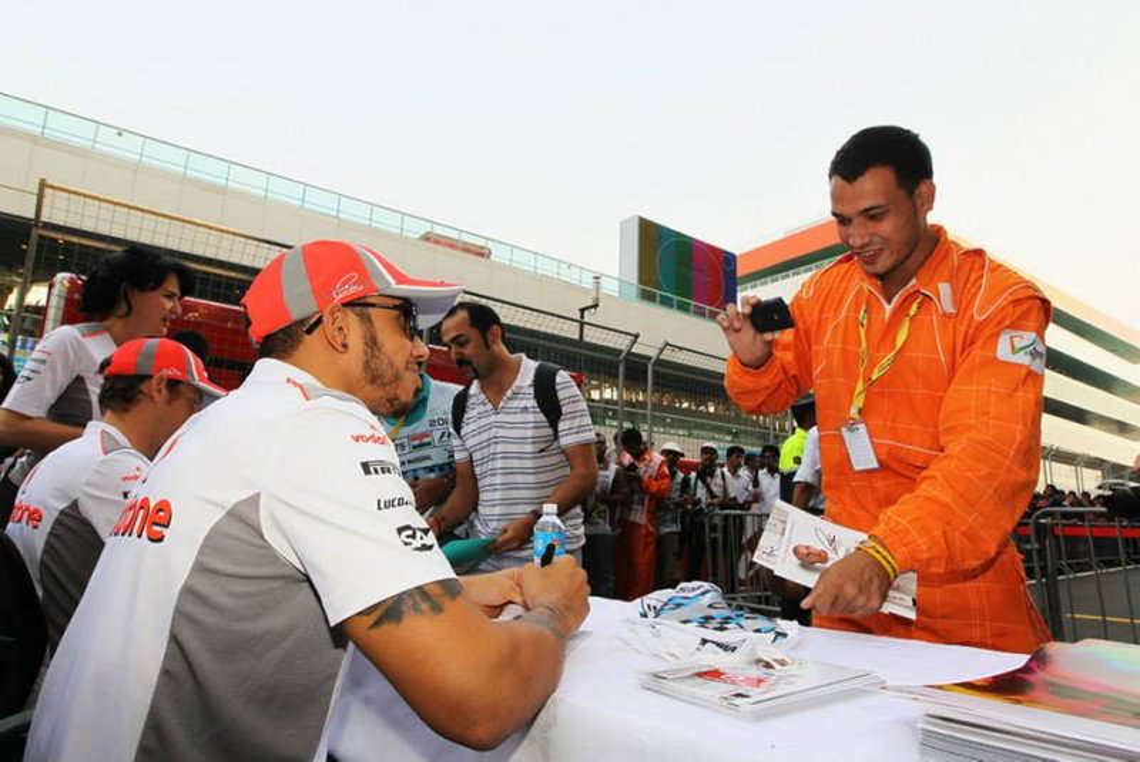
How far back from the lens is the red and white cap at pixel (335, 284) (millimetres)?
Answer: 907mm
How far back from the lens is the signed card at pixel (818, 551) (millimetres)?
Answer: 959mm
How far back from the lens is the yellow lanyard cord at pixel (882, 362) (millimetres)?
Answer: 1174mm
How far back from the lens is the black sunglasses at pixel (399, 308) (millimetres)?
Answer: 947mm
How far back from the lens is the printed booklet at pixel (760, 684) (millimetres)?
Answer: 734mm
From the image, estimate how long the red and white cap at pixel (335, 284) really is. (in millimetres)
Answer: 246mm
